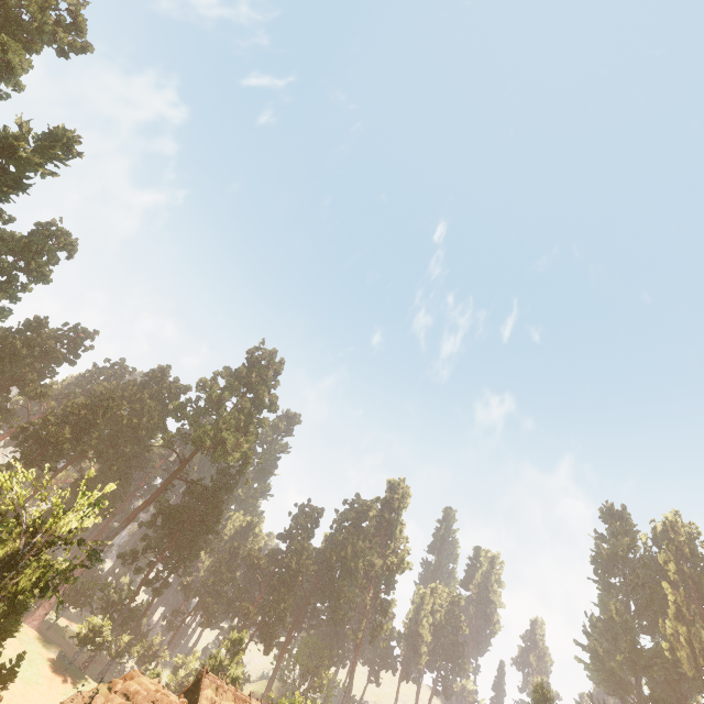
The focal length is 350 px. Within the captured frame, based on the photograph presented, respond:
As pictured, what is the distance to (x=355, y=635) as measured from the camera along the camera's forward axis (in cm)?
7044

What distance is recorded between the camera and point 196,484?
58.5 m

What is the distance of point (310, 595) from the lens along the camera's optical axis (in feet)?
222

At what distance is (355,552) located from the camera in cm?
7088

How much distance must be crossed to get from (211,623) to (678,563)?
88.6 meters

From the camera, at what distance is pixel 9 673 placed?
2544cm

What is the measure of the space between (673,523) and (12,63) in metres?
124

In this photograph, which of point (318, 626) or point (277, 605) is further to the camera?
point (318, 626)

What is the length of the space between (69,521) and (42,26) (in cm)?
4968

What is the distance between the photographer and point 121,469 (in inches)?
2418

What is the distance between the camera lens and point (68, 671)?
4028 centimetres

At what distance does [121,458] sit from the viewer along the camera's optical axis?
188 feet

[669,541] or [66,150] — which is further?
[669,541]

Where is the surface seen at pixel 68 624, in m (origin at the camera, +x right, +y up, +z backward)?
(-47.80, -45.95, -59.41)

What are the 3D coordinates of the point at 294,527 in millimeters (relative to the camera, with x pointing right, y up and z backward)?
(-11843, -35981, -72188)

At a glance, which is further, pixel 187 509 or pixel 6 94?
pixel 187 509

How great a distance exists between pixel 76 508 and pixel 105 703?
12389 millimetres

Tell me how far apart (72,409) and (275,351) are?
35.4 metres

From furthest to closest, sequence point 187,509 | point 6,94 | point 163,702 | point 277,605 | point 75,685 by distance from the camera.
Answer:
1. point 277,605
2. point 187,509
3. point 75,685
4. point 6,94
5. point 163,702

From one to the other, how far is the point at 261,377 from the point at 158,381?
1898 cm

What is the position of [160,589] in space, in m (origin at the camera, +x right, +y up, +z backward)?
(-30.30, -37.42, -55.56)

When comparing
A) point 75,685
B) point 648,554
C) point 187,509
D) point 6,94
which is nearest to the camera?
point 6,94

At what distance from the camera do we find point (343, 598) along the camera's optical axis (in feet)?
214
